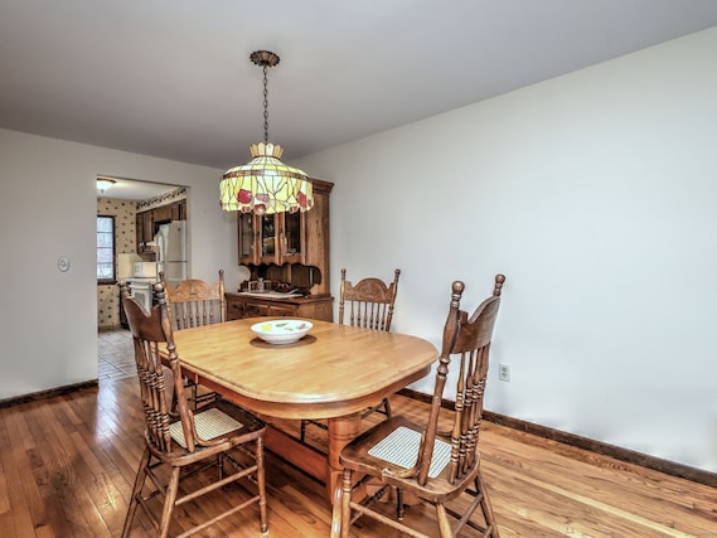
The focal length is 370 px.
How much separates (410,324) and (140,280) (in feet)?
15.9

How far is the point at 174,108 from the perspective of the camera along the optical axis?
8.80ft

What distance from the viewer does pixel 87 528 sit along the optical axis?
5.22 ft

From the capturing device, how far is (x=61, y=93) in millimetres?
2393

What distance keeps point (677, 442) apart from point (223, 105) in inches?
137

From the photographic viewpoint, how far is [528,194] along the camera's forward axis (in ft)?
8.33

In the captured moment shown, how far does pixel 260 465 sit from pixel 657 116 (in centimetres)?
272

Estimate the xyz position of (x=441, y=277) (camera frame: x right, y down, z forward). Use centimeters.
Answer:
(66, 7, 298)

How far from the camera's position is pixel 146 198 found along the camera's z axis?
625cm

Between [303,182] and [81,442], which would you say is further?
[81,442]

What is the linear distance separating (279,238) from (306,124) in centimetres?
117

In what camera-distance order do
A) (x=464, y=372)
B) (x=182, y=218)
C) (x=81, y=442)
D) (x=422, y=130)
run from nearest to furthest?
(x=464, y=372), (x=81, y=442), (x=422, y=130), (x=182, y=218)

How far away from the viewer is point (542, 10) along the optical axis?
173cm

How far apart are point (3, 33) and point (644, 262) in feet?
11.6

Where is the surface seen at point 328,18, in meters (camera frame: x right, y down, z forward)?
(-0.14, -1.18, 1.73)

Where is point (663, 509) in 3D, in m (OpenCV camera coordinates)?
(1.42, 1.12, 1.76)

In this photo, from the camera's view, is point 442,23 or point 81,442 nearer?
point 442,23

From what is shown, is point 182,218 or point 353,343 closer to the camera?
point 353,343

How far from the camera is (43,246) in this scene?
3233 millimetres

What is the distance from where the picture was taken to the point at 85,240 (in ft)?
11.4

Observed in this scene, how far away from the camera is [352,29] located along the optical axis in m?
1.83

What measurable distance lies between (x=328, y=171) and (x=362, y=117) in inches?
38.8

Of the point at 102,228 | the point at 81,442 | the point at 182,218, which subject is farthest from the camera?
the point at 102,228
